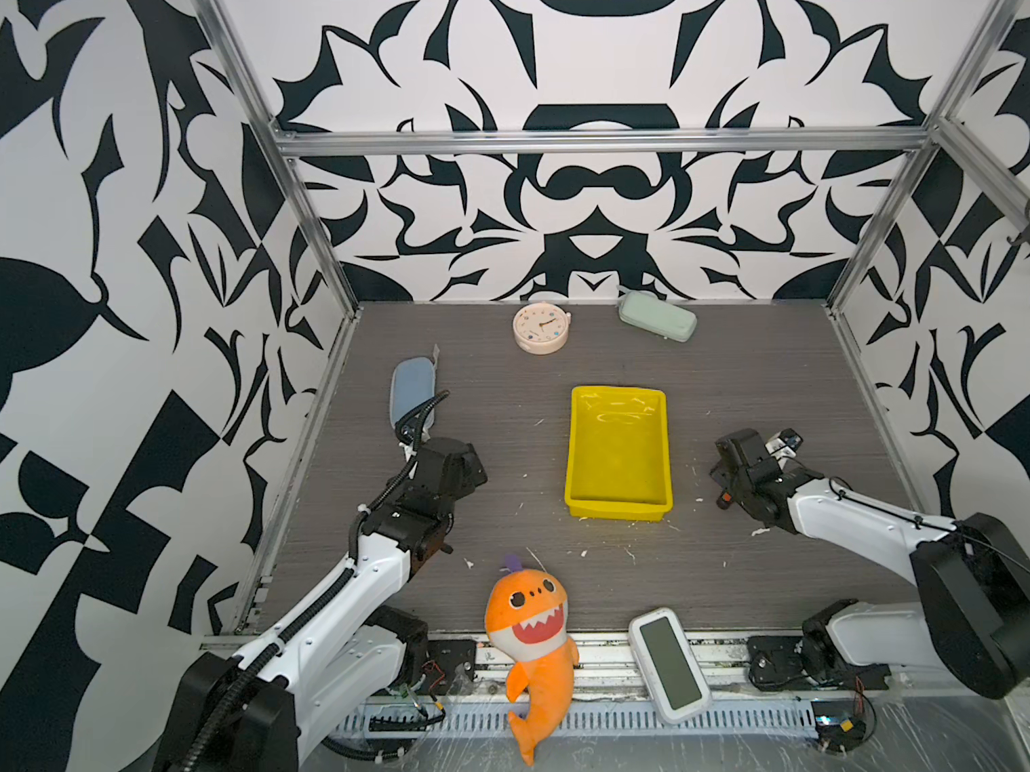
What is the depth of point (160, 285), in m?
0.71
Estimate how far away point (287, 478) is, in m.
1.00
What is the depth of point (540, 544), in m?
0.87
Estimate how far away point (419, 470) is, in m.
0.65
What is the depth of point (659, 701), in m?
0.69
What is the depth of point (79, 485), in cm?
58.9
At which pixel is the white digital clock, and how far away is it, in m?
(677, 685), 0.699 m
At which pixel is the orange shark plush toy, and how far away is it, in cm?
(526, 614), 71.9 cm
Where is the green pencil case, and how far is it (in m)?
(675, 322), 1.167 m
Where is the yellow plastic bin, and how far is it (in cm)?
(619, 467), 97.4 cm
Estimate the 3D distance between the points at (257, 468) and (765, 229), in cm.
112.4
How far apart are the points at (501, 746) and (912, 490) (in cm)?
84.7
